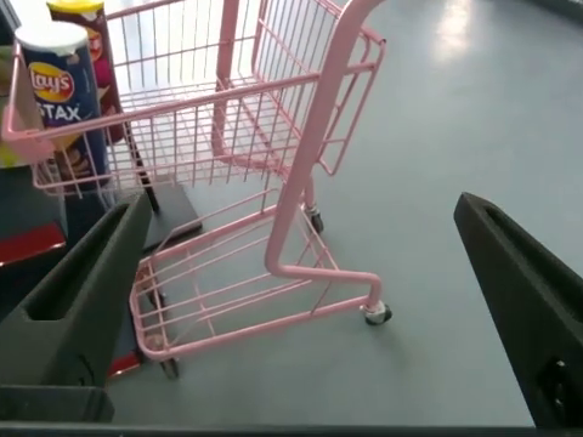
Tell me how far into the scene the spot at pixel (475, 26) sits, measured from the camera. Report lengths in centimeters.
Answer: ~241.7 centimeters.
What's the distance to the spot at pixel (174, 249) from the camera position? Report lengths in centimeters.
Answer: ~112.7 centimeters.
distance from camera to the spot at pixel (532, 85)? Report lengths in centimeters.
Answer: ~200.1 centimeters.
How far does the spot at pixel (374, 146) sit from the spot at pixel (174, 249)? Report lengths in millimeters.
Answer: ~925 millimeters.
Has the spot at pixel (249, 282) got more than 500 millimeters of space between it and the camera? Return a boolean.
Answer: True
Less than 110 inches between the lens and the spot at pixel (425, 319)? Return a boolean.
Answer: True
